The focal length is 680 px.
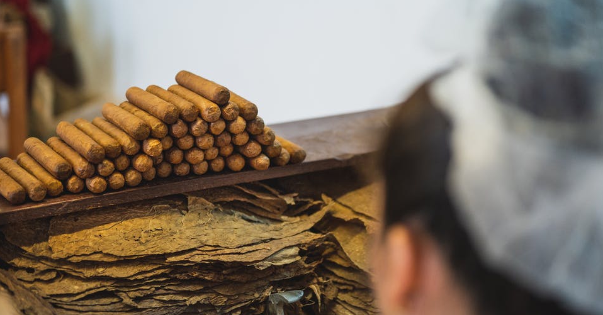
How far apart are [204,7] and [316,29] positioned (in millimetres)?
952

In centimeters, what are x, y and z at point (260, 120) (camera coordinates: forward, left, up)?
(216, 13, 12)

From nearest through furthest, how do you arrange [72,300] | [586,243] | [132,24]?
[586,243] → [72,300] → [132,24]

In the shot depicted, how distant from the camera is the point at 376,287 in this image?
3.72 ft

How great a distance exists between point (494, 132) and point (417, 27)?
2766mm

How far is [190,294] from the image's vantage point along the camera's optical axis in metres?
2.06

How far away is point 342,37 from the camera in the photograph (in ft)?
12.4

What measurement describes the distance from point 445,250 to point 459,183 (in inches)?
4.0

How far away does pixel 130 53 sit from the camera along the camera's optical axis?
5.43 meters

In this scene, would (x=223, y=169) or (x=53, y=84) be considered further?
(x=53, y=84)

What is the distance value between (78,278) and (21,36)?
1.13 meters

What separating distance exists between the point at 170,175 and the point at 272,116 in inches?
77.6

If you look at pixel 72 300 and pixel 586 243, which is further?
pixel 72 300

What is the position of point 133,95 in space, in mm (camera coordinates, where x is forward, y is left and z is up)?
(2226, 547, 200)

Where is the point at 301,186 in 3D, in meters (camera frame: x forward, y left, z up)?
(2.41, 0.00, -0.10)

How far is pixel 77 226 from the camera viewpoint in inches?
79.9

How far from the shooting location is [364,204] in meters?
2.35

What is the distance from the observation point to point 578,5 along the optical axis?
877 mm

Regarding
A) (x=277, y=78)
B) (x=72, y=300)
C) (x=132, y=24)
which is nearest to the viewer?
(x=72, y=300)

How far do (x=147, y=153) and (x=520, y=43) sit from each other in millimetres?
1391

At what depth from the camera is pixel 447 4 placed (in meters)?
0.96

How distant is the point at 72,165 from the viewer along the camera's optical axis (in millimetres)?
2035
